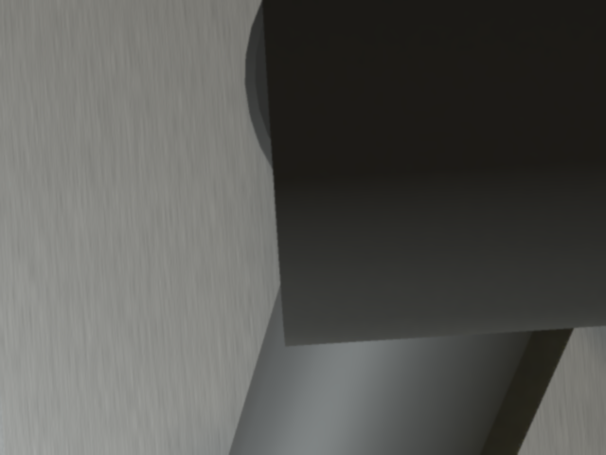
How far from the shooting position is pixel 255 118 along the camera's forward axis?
905 millimetres

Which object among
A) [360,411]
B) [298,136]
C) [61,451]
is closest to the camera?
[298,136]

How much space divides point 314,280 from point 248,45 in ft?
1.279

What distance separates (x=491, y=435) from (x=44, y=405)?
0.369m

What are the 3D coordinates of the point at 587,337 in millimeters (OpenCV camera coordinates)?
(112, 44, 933)

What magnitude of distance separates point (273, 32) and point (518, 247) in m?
0.072

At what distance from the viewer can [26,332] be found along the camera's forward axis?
933 millimetres

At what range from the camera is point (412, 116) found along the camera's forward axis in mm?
514

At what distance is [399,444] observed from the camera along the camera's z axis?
1.940 ft

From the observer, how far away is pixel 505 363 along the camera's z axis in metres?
0.572

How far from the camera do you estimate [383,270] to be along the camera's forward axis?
20.69 inches

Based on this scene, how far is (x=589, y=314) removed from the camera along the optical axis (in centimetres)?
54.6

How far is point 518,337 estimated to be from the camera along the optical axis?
22.24 inches

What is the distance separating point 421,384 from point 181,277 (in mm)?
369

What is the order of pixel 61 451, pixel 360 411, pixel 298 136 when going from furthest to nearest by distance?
pixel 61 451, pixel 360 411, pixel 298 136

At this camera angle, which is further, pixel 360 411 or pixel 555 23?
pixel 360 411

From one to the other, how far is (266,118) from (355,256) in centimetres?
38.5

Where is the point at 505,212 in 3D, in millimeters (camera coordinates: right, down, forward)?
(44, -3, 519)

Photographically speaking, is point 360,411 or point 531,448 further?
point 531,448

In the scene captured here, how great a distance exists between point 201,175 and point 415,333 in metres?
0.391

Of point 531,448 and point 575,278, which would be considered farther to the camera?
point 531,448

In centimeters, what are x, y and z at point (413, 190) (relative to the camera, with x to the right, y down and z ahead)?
(2.4, -0.8, 51.6)

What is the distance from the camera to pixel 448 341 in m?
0.562
